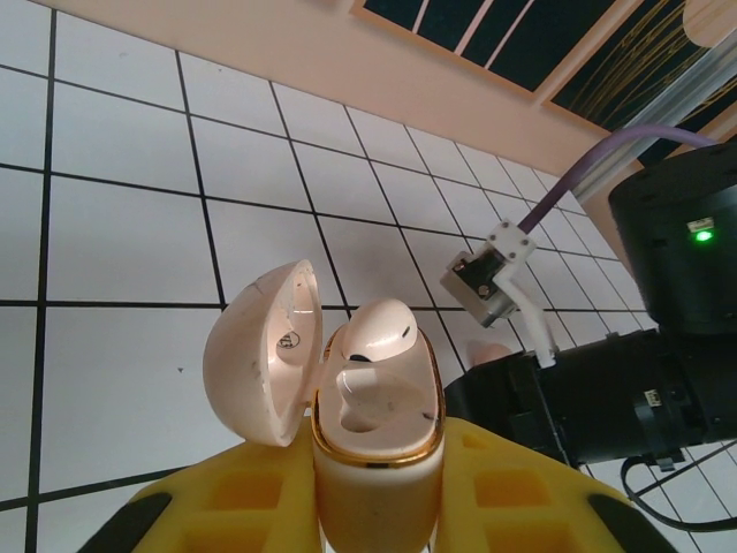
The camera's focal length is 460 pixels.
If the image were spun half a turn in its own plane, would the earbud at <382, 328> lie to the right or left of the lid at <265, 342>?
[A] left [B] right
[A] left
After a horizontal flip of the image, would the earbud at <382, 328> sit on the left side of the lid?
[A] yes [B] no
[A] yes
